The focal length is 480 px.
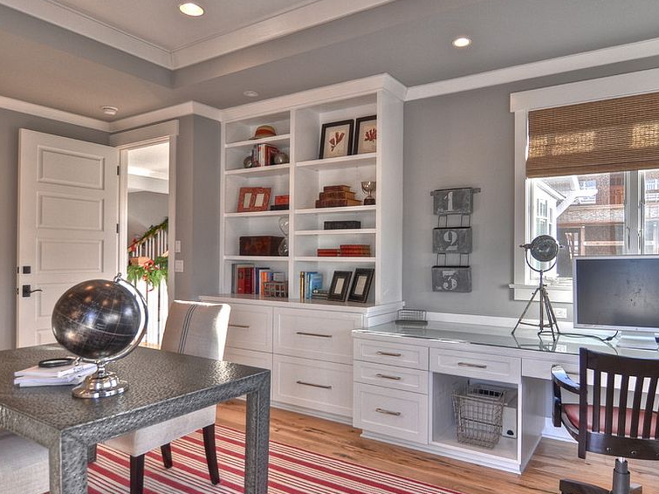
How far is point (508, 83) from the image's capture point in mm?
3223

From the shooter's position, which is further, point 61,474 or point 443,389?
point 443,389

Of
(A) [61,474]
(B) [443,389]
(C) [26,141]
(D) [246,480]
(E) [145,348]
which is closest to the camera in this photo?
(A) [61,474]

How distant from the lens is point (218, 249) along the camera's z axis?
4.47 m

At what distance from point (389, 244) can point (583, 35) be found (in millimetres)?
1773

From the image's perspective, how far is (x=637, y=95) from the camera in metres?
2.78

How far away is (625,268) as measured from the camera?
251cm

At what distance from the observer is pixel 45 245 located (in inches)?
170

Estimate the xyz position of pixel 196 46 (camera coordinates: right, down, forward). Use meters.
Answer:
(-0.95, -1.45, 3.60)

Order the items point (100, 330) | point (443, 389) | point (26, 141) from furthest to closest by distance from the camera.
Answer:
point (26, 141) > point (443, 389) > point (100, 330)

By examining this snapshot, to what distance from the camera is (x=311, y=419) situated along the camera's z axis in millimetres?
3472

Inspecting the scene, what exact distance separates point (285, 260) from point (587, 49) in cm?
263

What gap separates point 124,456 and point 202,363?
1.27 meters

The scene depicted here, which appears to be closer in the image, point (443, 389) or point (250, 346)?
point (443, 389)

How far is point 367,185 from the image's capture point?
3652 millimetres

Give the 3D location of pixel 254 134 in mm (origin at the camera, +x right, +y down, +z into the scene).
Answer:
(-678, -1026, 4504)

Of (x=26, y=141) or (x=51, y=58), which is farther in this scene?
(x=26, y=141)

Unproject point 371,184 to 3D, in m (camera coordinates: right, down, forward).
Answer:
(0.32, -0.47, 3.64)

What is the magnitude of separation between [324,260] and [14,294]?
2.70 metres

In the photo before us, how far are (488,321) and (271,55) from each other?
232 cm

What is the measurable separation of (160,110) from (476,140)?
279 centimetres

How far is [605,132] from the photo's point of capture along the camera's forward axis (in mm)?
2887

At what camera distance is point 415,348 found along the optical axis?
2867 mm
